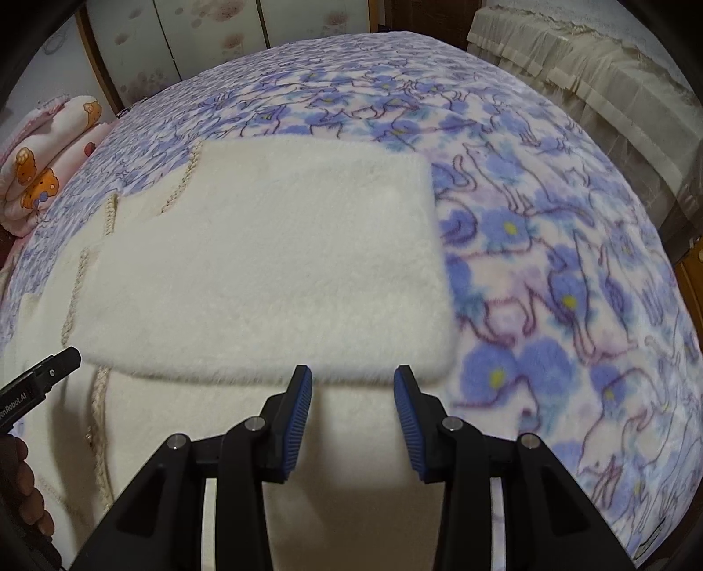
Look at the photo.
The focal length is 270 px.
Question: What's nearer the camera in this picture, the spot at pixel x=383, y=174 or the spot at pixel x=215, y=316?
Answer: the spot at pixel x=215, y=316

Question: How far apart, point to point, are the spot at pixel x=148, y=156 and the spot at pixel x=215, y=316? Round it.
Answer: approx. 18 inches

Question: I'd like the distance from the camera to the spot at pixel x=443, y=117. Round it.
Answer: approx. 10 inches

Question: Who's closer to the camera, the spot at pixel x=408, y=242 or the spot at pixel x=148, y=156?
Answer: the spot at pixel x=408, y=242

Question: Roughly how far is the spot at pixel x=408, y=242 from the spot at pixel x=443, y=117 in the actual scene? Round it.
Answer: approx. 8 inches

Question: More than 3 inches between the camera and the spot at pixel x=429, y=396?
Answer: yes

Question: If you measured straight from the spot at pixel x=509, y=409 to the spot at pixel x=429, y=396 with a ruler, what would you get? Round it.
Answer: approx. 3 inches

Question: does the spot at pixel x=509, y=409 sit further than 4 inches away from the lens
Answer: yes

